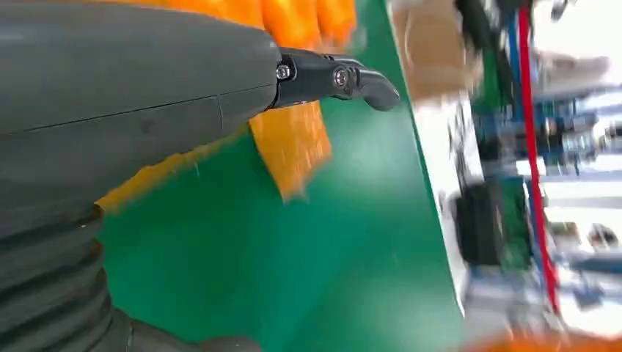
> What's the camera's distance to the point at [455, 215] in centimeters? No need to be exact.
93
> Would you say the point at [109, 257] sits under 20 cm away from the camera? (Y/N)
N
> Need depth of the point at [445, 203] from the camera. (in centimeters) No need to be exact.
88
